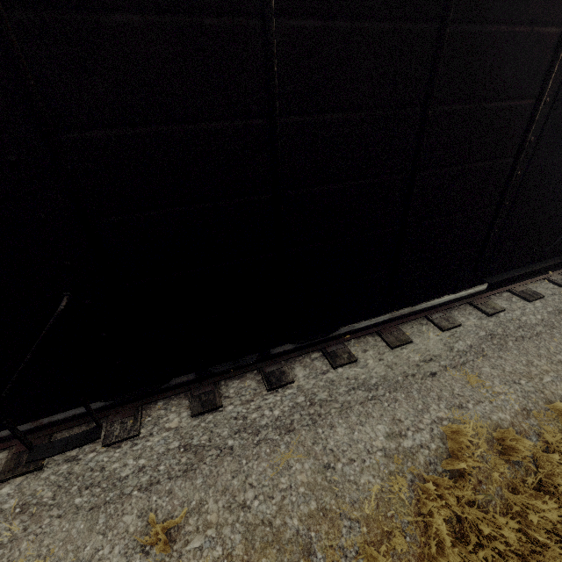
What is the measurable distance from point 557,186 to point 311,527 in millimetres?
4733

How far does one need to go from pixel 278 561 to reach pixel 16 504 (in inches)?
110

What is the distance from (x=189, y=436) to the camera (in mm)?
3461

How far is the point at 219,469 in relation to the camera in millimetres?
3260

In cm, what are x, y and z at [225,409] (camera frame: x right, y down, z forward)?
(-74, 171, 373)

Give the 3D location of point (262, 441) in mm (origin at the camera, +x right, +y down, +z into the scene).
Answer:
(-235, 1992, 3492)

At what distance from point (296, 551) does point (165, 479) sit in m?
1.57

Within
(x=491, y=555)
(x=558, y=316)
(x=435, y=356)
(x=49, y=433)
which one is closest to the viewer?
(x=491, y=555)

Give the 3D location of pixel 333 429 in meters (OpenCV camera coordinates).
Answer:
(0.67, 1.90, 3.59)

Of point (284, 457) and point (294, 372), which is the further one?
point (294, 372)

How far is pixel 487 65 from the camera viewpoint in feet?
7.56

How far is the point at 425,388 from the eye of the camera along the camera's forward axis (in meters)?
4.03

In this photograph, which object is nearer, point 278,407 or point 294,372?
point 278,407

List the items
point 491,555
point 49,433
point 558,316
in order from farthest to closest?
point 558,316 → point 49,433 → point 491,555

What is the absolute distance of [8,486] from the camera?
10.0ft

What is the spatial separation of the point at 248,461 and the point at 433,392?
268 cm

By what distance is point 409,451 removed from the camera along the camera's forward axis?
3.34 m

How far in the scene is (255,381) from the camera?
408cm

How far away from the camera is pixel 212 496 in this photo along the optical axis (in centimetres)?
304

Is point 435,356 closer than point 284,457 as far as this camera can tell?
No

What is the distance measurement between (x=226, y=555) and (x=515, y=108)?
500cm

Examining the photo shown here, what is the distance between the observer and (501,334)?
473 centimetres

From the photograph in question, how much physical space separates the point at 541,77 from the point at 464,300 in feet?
12.2
